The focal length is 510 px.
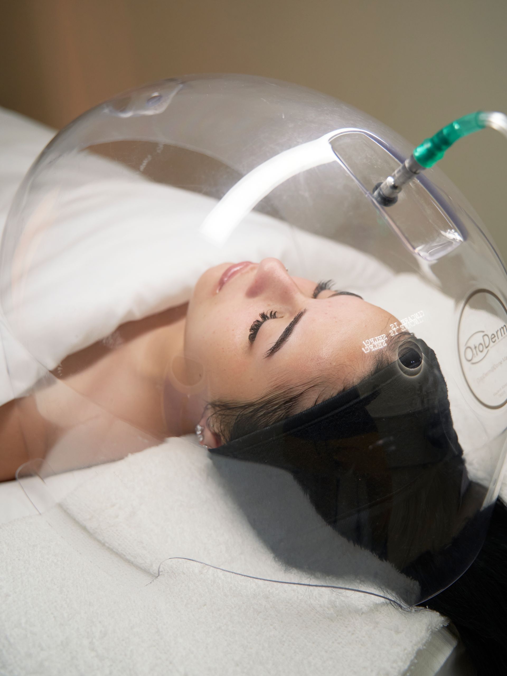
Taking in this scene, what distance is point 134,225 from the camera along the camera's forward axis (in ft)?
2.19

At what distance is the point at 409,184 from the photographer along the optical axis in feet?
2.09

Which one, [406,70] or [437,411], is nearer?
[437,411]

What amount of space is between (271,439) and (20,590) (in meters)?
0.37

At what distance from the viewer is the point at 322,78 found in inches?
60.5

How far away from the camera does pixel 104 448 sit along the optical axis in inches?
24.3

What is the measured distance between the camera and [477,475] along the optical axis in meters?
0.64

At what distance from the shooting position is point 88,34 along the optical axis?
6.75 ft

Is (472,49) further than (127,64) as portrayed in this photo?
No

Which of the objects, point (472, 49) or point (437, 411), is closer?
point (437, 411)

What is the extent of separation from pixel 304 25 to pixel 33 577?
156cm

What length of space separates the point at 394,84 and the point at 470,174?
1.07 feet

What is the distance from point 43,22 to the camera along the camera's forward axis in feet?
6.83

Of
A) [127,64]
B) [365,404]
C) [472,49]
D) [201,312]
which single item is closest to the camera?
[365,404]

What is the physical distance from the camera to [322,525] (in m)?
0.59

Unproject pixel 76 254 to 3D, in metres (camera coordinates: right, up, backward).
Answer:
(-0.23, 0.11, -0.67)

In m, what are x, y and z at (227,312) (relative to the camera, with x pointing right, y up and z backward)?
(-0.03, 0.03, -0.65)

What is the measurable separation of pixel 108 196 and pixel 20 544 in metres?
0.48

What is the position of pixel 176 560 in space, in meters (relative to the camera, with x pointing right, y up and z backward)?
(-0.09, -0.27, -0.62)

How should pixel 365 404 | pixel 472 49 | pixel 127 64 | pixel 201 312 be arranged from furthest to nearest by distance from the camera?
pixel 127 64, pixel 472 49, pixel 201 312, pixel 365 404

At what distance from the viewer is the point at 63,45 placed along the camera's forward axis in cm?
212

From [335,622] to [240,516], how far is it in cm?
19

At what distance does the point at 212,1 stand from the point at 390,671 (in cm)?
191
